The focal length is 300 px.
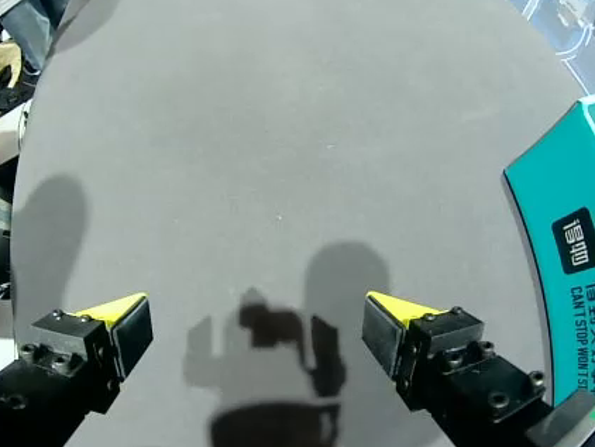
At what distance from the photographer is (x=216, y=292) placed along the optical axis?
253mm

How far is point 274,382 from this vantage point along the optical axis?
0.232 metres

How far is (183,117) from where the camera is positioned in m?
0.301

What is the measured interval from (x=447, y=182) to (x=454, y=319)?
0.238 metres

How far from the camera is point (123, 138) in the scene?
294 millimetres

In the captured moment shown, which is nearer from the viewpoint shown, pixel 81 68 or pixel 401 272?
pixel 401 272

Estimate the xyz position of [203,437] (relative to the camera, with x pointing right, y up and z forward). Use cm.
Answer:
(-7.6, -20.1, 21.4)

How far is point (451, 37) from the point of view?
0.344m

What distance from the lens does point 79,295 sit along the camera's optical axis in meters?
0.245

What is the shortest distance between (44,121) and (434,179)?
52.3 centimetres

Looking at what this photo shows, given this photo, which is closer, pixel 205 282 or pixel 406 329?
pixel 406 329

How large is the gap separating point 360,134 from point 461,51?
240mm

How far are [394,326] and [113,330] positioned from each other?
0.292 ft

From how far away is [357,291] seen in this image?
0.834 ft

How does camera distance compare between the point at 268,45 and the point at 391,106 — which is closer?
the point at 391,106

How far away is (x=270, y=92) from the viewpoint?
0.310 m

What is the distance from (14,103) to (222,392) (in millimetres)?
1667

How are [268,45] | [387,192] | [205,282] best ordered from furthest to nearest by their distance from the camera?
[268,45] > [387,192] > [205,282]

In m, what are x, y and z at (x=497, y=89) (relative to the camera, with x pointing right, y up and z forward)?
(0.287, 0.172, 0.318)

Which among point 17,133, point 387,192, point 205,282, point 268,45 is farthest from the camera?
point 17,133

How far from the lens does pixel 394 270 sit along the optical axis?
25.9 cm

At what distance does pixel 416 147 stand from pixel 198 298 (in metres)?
0.262

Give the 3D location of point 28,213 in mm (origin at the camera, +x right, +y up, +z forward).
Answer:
(-339, 2, 267)
